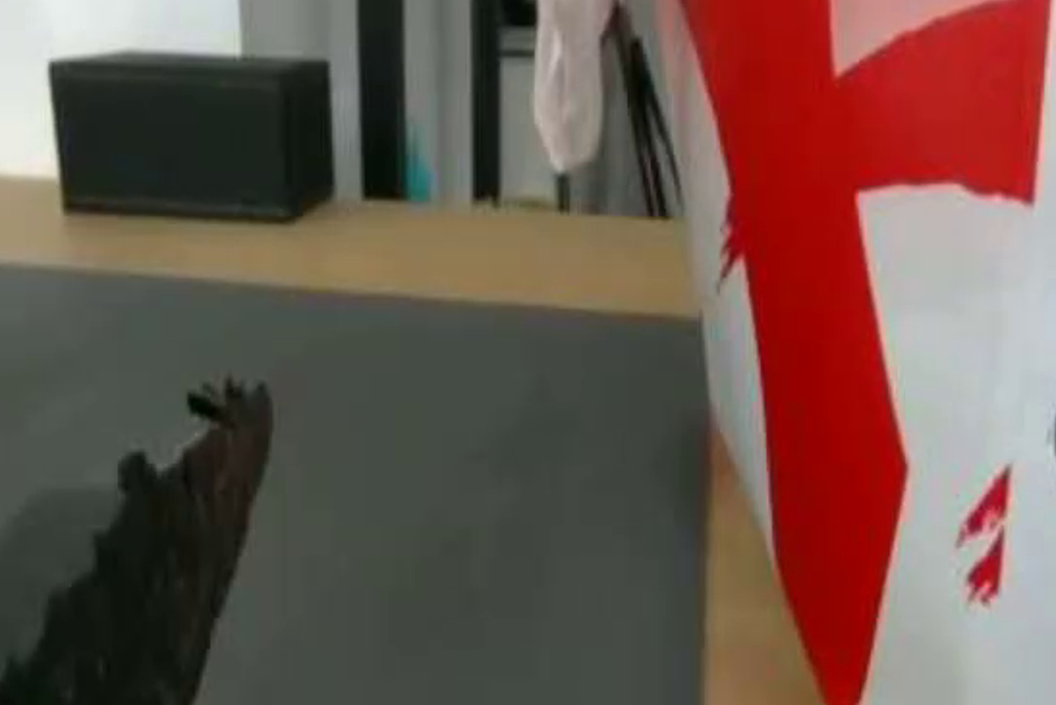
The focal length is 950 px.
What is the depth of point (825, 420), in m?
0.234
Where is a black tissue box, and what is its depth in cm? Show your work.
Position in the image: (166, 134)
Opposite edges: (57, 129), (331, 142)
Size in the image = sqrt((331 - 57)^2 + (142 - 129)^2) = 274 px
Actual size ≈ 22.7 cm
Distance from the camera = focal length * actual size / size in the image = 950 * 22.7 / 274 = 78.7 cm
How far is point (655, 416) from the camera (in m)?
0.498
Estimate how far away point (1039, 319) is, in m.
0.202
